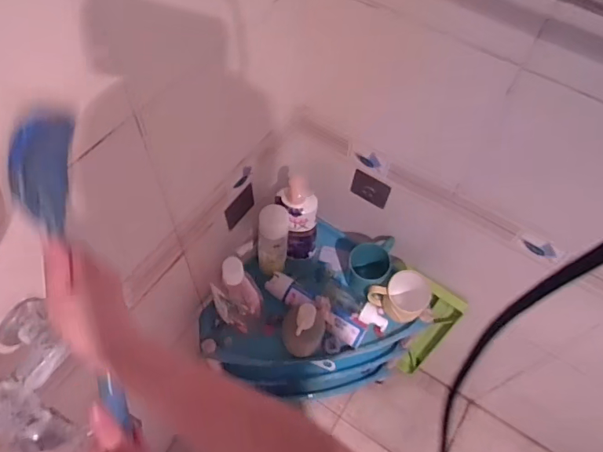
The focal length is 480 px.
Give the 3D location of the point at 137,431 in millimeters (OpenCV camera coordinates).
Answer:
(-155, 195, 452)

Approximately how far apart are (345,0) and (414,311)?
1.873 feet

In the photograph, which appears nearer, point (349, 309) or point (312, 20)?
point (312, 20)

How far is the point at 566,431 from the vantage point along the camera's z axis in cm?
120.5

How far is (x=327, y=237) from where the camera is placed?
108.9cm

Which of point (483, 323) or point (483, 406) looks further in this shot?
point (483, 406)

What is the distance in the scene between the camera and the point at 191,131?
645 millimetres

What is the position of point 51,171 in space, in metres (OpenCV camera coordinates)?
(-0.213, -0.046, 0.407)

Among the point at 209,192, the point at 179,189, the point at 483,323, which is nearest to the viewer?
the point at 179,189

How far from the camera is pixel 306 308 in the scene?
2.668ft

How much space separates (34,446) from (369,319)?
0.65 meters

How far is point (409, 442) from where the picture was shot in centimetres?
131.2

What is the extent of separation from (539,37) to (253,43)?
357mm

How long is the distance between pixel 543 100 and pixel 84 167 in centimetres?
53.7

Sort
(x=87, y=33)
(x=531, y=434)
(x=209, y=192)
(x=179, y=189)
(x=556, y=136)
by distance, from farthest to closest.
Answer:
(x=531, y=434) > (x=209, y=192) > (x=179, y=189) > (x=556, y=136) > (x=87, y=33)

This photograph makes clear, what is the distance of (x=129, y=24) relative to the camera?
47.8cm

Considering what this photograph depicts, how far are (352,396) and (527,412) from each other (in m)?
0.46

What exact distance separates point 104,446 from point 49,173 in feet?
0.78

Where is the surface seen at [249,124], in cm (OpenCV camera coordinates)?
(-8.5, -16.5, 77.5)

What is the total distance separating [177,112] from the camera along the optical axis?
1.963 feet

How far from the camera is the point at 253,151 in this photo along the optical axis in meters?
0.84

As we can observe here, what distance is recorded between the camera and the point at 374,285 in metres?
0.95

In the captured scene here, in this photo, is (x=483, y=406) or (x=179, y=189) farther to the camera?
(x=483, y=406)
